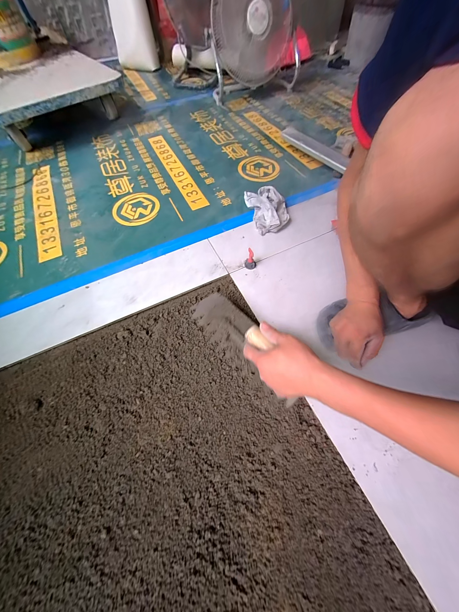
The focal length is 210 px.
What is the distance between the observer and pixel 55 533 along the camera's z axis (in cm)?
34.4

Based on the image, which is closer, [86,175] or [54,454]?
[54,454]

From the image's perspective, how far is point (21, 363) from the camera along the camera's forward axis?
1.571ft

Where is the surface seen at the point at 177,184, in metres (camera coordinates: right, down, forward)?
(-0.201, -0.467, 0.794)

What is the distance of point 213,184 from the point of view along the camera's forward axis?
0.777 metres

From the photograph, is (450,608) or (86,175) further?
(86,175)

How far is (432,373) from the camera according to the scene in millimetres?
455

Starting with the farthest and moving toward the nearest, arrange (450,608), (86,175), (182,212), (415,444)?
1. (86,175)
2. (182,212)
3. (450,608)
4. (415,444)

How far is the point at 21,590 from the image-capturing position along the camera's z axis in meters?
0.315

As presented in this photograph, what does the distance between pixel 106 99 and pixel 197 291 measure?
1.073m

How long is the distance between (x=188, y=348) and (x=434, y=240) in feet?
1.445

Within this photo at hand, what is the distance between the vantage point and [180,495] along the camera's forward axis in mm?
362

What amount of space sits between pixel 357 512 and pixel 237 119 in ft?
4.774

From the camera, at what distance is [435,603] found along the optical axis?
0.295m

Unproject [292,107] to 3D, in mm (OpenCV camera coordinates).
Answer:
(327, -1023, 1069)

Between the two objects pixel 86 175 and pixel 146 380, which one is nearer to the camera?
pixel 146 380

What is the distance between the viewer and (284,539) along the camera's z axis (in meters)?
0.333

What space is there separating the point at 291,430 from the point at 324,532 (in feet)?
0.478

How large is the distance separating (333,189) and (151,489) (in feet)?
3.225

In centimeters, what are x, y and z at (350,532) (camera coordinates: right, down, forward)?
(19.4, 36.3, 33.2)

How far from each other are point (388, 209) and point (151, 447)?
502 millimetres

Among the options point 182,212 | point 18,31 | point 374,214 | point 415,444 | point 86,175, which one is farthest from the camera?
point 18,31

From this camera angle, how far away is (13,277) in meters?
0.585
